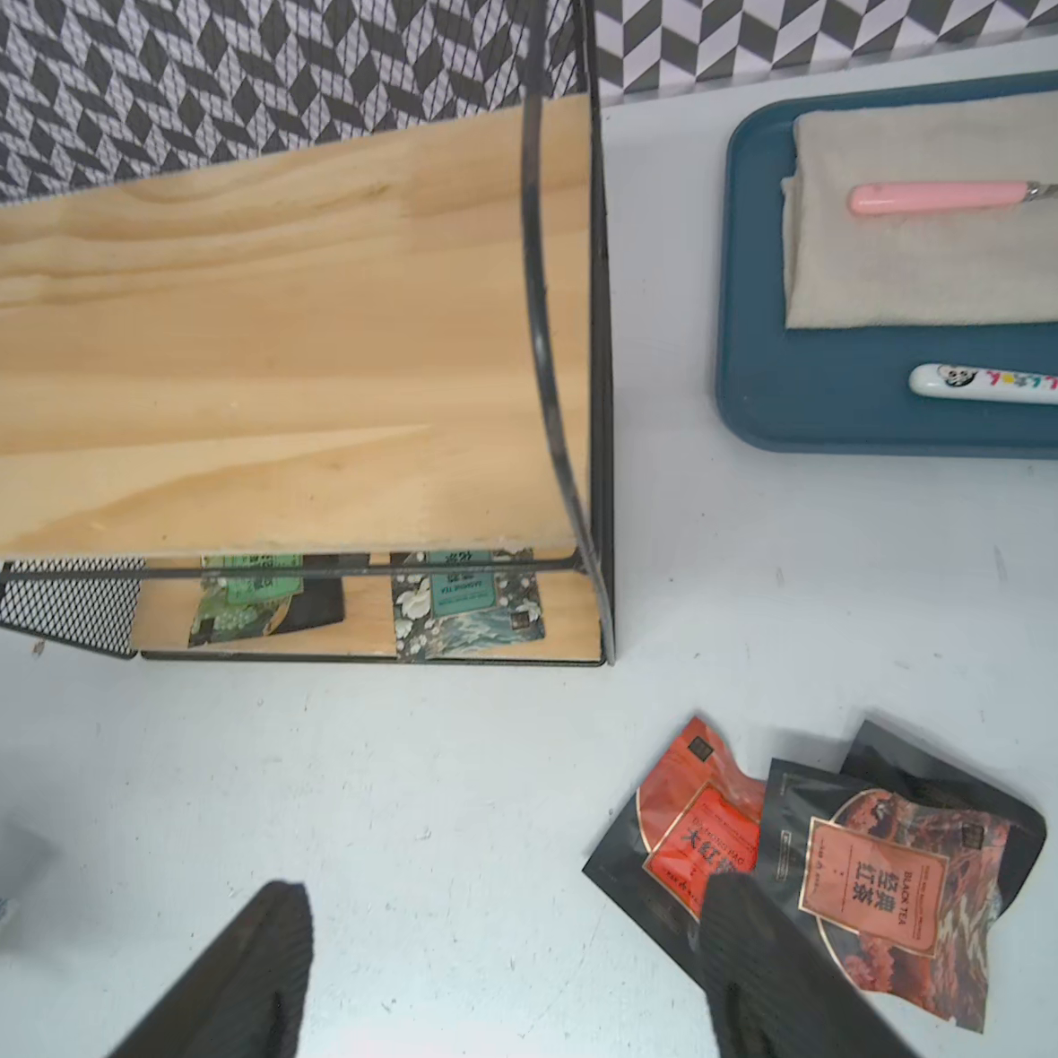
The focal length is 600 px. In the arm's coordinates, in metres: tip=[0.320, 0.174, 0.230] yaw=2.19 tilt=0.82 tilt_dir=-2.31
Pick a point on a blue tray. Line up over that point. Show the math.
Blue tray: at (818, 412)
Where the gripper would land: (554, 817)
Offset right in the picture: about 0.149 m
Offset up in the picture: about 0.191 m
Picture right, in the arm's axes = (cos(yaw), sin(yaw)) = (cos(2.19), sin(2.19)) = (-0.580, 0.814)
Picture up, in the arm's axes = (-sin(yaw), cos(yaw)) = (-0.814, -0.580)
Move = offset right * picture right + offset up * picture up = 0.149 * (-0.580, 0.814) + 0.191 * (-0.814, -0.580) = (-0.242, 0.011) m
Goal = tip + move = (0.320, 0.174) + (-0.242, 0.011) = (0.078, 0.185) m
Length of the move = sqrt((-0.242)^2 + 0.011^2) = 0.242 m
Lined up to begin with (within 0.02 m)? 0.242 >= 0.02, so no
